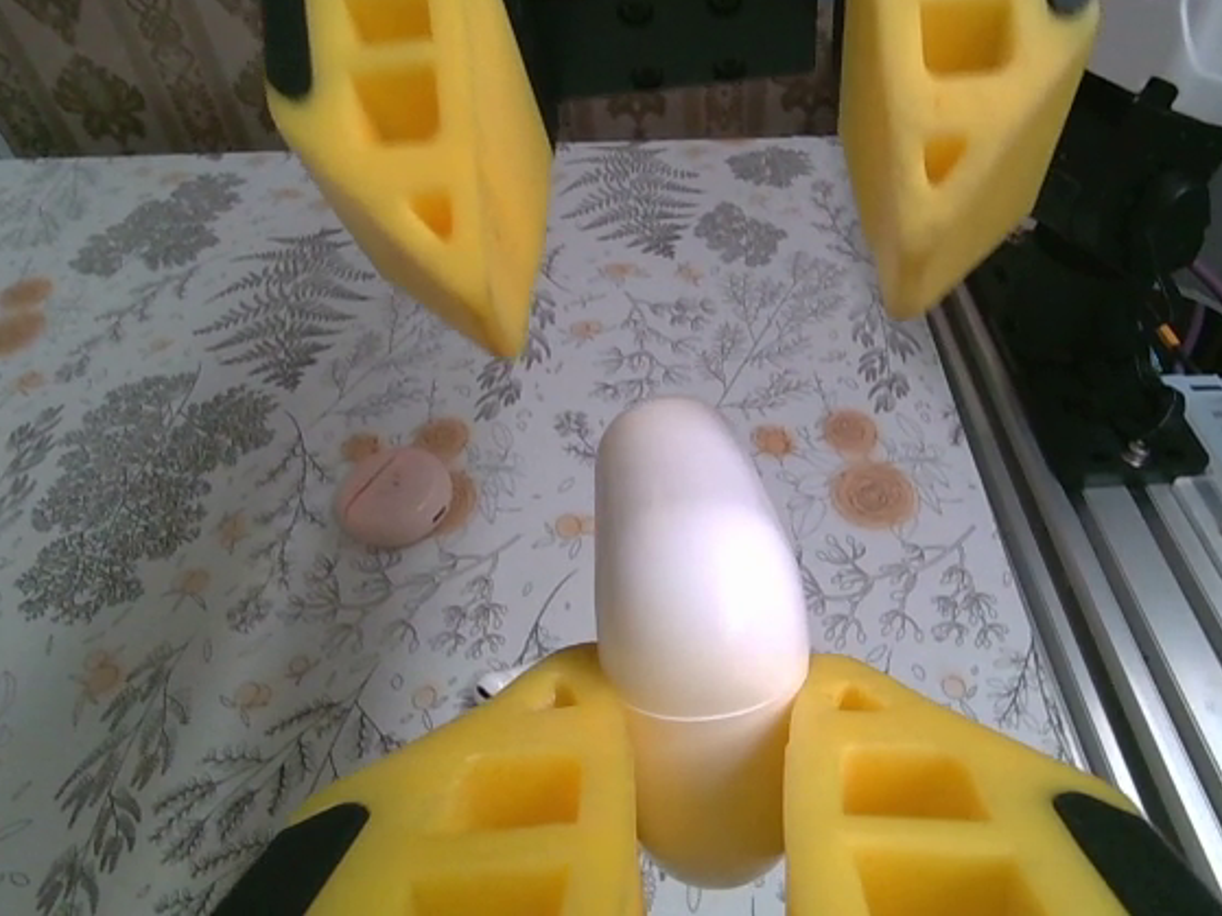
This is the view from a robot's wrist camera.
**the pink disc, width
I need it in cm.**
about 4.9 cm

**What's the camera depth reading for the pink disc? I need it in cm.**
about 37.2 cm

